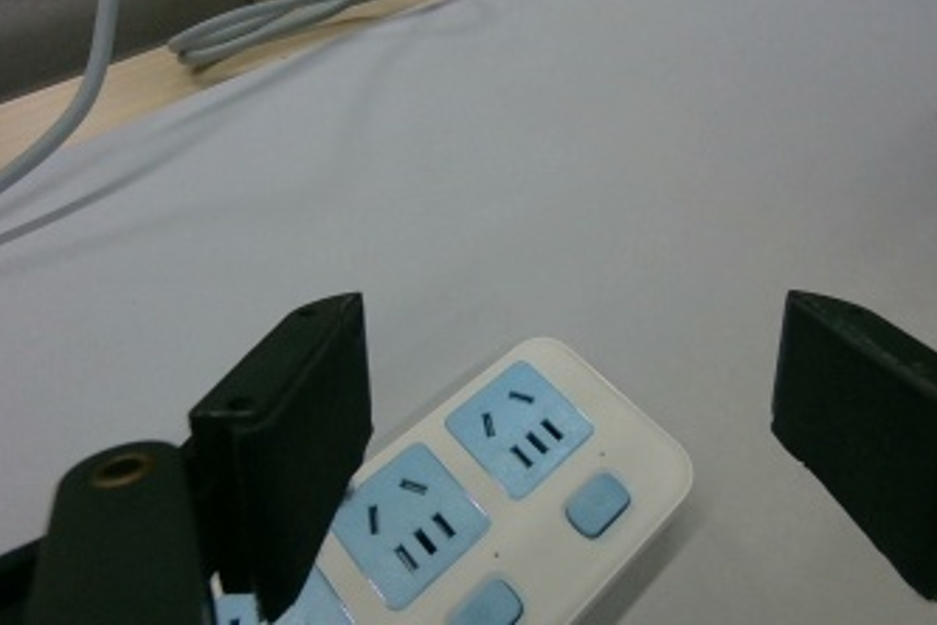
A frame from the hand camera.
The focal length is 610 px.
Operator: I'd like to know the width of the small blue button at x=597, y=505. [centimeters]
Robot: Around 1.2 centimeters.
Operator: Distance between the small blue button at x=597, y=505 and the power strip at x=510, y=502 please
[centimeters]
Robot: Around 2.5 centimeters.
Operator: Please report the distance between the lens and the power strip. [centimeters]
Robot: Around 17.3 centimeters.
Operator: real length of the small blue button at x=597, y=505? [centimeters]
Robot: Around 1.8 centimeters.
